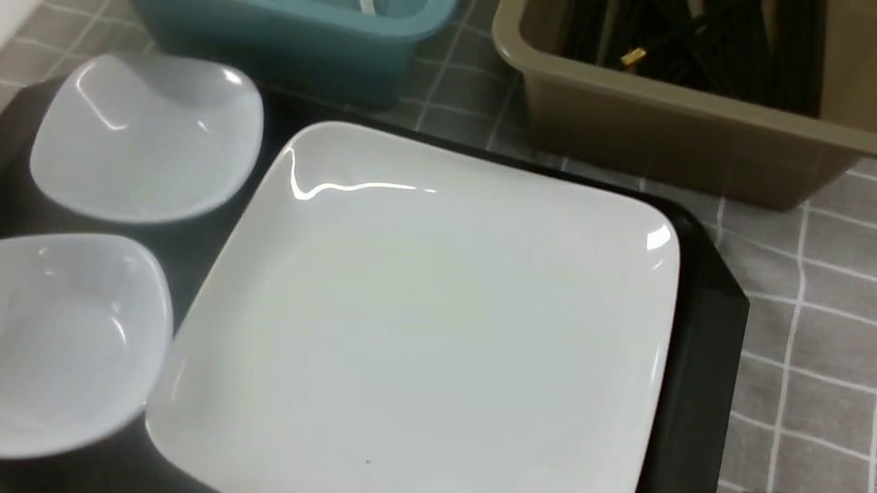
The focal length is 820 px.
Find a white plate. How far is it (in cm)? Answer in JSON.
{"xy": [408, 385], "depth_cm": 42.6}
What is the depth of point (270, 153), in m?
0.50
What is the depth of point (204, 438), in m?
0.41
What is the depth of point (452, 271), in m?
0.46
